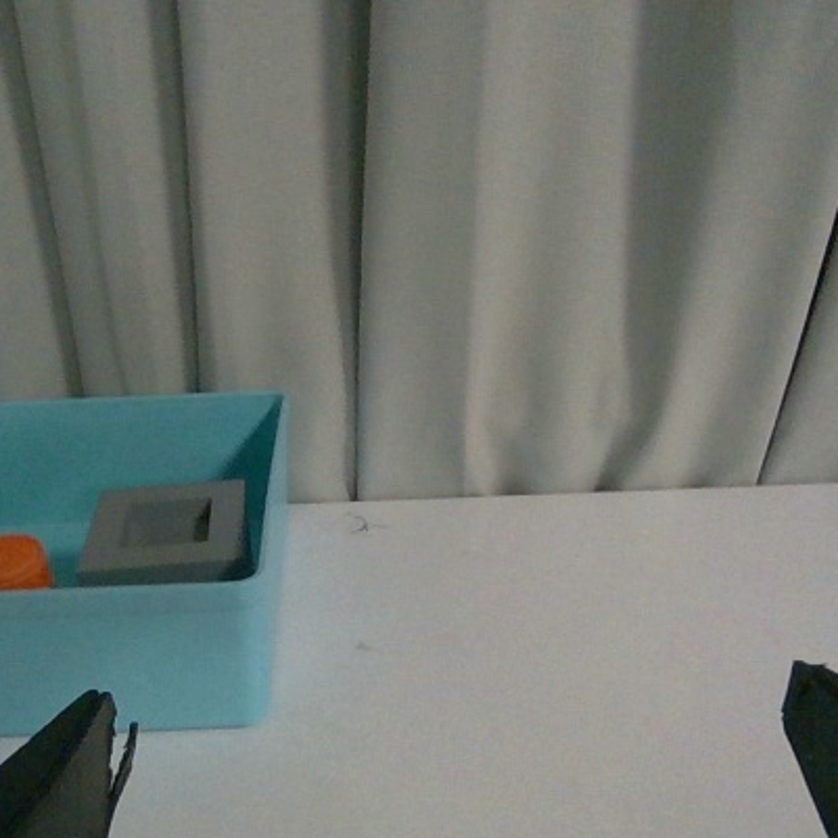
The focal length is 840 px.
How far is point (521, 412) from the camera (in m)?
0.637
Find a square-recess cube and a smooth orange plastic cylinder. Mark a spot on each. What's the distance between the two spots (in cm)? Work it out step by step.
Square-recess cube: at (161, 533), depth ≈ 48.2 cm
Smooth orange plastic cylinder: at (3, 563), depth ≈ 45.7 cm
Gap across the image ≈ 8.4 cm
Depth gap = 48.2 − 45.7 = 2.5 cm
Total distance = √(gap across the image² + depth gap²) = √(8.4² + 2.5²) = 8.8 cm
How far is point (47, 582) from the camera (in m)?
0.477
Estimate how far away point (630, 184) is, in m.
0.548
